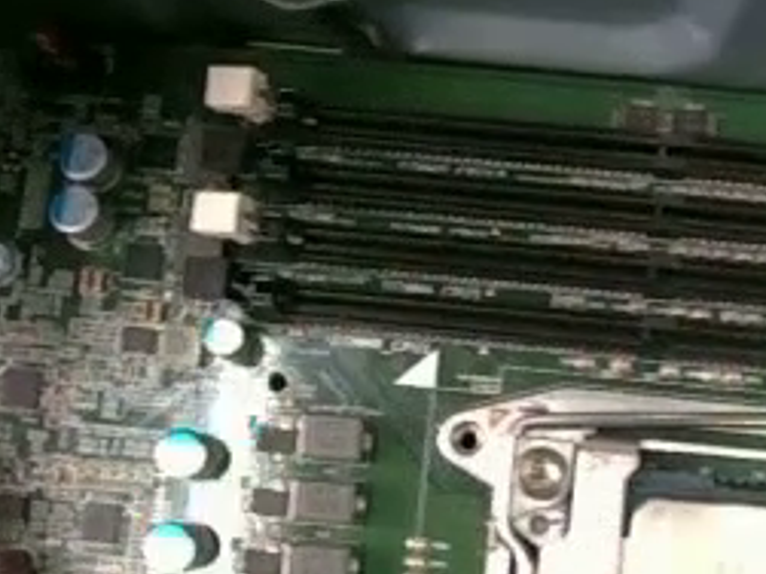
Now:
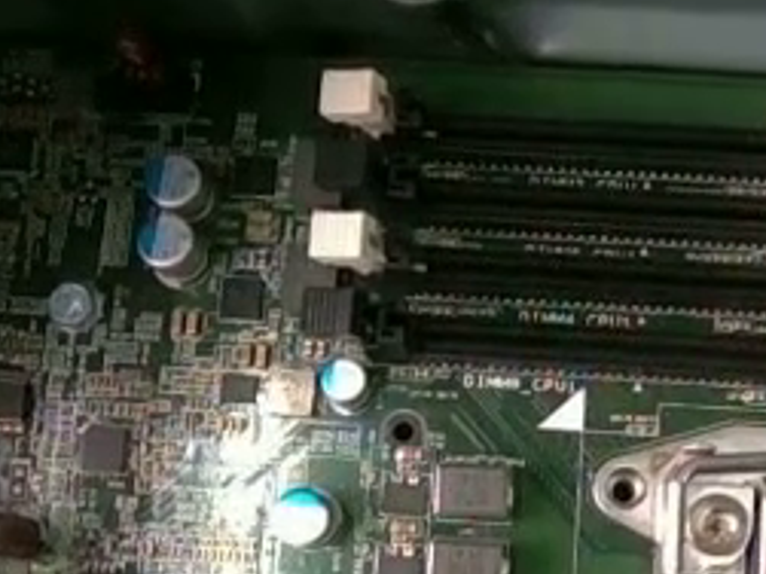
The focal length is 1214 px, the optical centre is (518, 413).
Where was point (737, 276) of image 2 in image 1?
[574, 257]
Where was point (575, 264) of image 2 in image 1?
[434, 241]
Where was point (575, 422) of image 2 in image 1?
[427, 380]
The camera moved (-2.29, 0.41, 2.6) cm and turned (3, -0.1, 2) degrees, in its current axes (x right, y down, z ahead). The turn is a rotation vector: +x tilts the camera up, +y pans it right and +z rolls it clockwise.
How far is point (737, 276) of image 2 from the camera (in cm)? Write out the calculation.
In image 1: (574, 257)
Lens distortion: small
With the camera's turn undone = (574, 257) rotated by (-3, 0.1, -2) degrees = (571, 319)
Shift in x = 571 − 737 = -166 px
Pixels from centre = 571 − 518 = 53 px
Depth = (focal length × move right − pixels from centre × move ahead) ÷ shift = (1214 × (-2.29) − 53 × 2.6) ÷ (-166) = (-2780.06 − 137.8) ÷ (-166) = -2917.86 ÷ (-166) = 17.6 cm
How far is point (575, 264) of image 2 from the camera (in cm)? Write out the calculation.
In image 1: (434, 241)
Lens distortion: small
With the camera's turn undone = (434, 241) rotated by (-3, 0.1, -2) degrees = (432, 308)
Shift in x = 432 − 575 = -143 px
Pixels from centre = 432 − 518 = -86 px
Depth = (focal length × move right − pixels from centre × move ahead) ÷ shift = (1214 × (-2.29) − (-86) × 2.6) ÷ (-143) = (-2780.06 − (-223.6)) ÷ (-143) = -2556.46 ÷ (-143) = 17.9 cm
